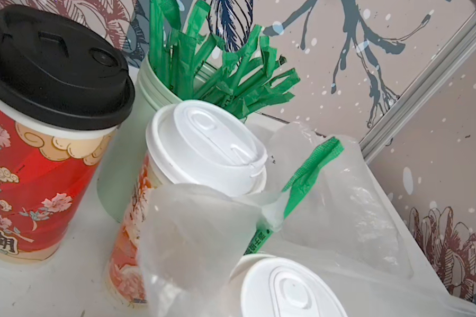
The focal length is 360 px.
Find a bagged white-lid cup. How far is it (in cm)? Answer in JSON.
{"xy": [203, 148], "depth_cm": 22.4}
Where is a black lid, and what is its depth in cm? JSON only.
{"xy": [47, 64], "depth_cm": 19.2}
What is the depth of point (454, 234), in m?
0.760
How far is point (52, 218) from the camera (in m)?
0.263
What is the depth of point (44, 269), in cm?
31.1
